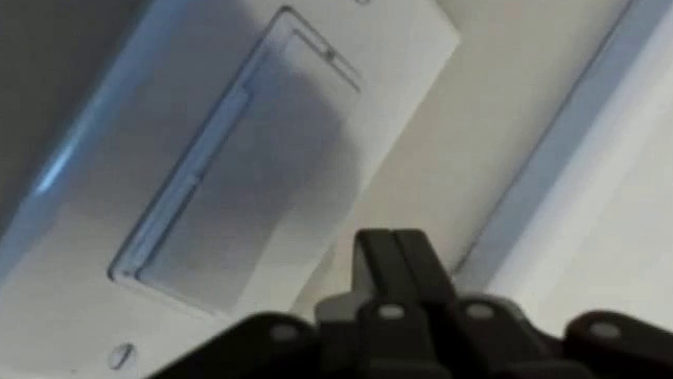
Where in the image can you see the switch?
(211, 212)

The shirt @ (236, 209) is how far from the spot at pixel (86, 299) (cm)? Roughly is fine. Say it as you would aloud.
shirt not visible

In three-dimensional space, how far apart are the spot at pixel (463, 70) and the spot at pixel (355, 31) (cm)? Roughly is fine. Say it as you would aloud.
five centimetres

